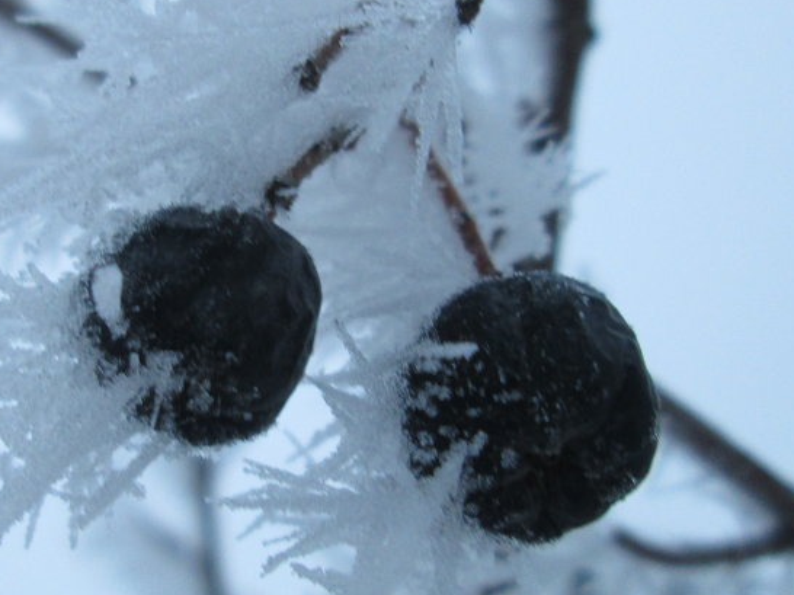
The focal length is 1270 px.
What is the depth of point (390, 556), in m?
0.043
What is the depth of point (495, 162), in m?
0.061
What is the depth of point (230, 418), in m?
0.041
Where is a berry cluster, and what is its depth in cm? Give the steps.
Pixel: (460, 380)
Edge pixels: (86, 287), (655, 440)
Apparent size = √((655 − 86)² + (440 − 287)²) = 589 px
True size ≈ 2.0 cm
Distance = focal length × true size / apparent size = 1270 × 2.0 / 589 = 4.3 cm
